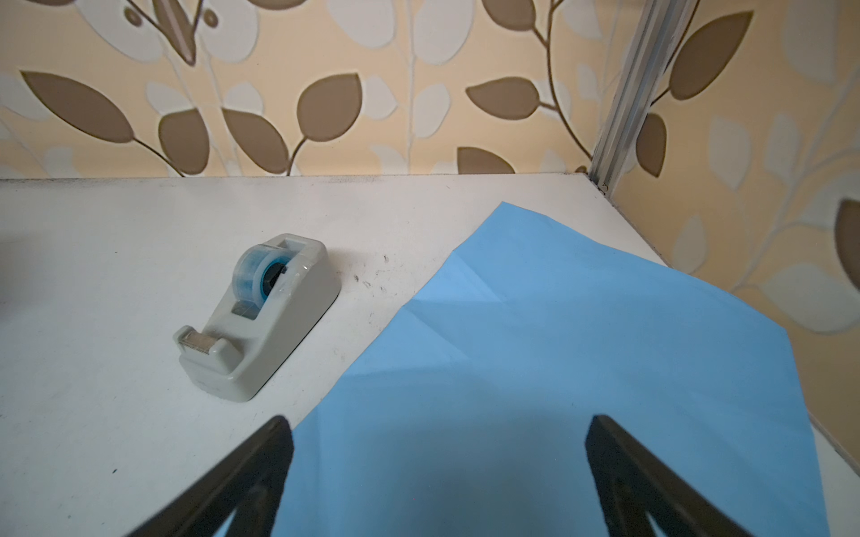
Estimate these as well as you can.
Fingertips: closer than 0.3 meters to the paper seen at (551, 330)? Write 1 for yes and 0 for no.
1

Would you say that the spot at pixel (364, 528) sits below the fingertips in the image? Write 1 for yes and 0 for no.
1

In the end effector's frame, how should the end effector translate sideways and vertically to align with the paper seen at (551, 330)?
right 0.096 meters, down 0.073 meters

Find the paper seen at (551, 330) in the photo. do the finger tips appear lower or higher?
lower

